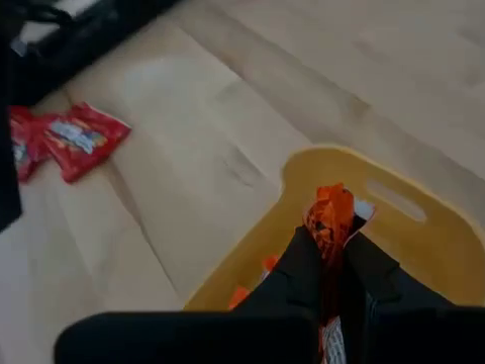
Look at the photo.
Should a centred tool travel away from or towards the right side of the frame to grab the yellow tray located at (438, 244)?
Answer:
Towards
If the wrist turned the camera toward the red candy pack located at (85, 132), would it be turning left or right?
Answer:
Left
